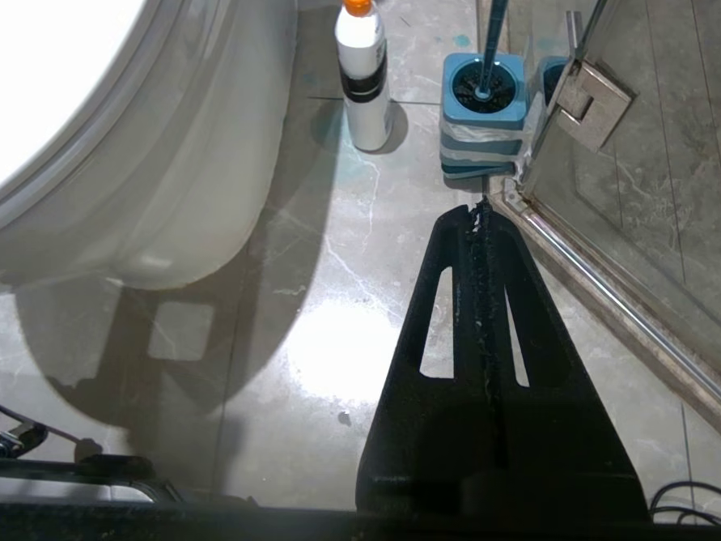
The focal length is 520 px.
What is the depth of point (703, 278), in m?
0.529
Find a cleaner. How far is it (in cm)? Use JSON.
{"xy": [360, 27], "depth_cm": 57.0}
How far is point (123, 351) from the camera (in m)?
0.680
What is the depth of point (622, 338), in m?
0.683
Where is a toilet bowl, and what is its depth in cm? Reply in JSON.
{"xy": [108, 198], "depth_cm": 36.8}
